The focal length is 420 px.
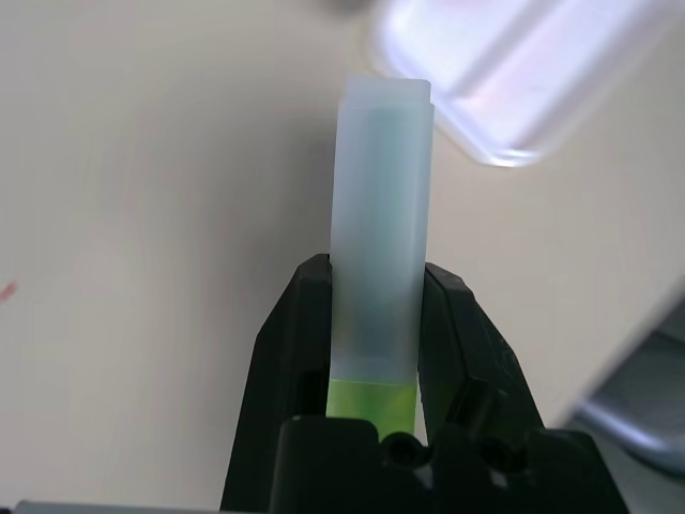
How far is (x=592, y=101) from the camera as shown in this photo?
0.577ft

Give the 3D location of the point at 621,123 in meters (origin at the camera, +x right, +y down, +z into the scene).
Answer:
(0.118, -0.056, 0.176)

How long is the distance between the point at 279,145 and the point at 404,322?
99 millimetres

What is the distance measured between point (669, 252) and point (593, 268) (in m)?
0.033

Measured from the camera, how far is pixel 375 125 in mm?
105

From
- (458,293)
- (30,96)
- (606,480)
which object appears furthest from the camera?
(30,96)

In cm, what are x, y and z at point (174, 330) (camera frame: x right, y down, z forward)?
(-6.7, 2.9, 17.1)

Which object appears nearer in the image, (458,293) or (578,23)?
(458,293)

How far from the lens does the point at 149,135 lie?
0.171 meters

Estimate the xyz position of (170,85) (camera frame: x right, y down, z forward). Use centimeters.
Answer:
(-6.8, -7.0, 17.1)

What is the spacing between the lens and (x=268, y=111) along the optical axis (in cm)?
17.2

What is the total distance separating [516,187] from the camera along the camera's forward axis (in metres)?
0.175

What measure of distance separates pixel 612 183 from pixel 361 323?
13.7cm

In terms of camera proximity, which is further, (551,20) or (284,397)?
(551,20)

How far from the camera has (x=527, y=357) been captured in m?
0.175

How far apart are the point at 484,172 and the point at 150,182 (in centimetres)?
13.6

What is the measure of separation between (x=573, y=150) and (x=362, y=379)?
0.137m

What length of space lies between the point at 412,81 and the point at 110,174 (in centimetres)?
12.8

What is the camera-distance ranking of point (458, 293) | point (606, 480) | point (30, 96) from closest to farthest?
point (606, 480) → point (458, 293) → point (30, 96)

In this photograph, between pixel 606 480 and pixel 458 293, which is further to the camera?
pixel 458 293

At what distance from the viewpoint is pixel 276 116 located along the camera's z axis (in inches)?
6.77

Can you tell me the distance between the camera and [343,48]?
0.563ft

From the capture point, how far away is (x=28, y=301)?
169 millimetres
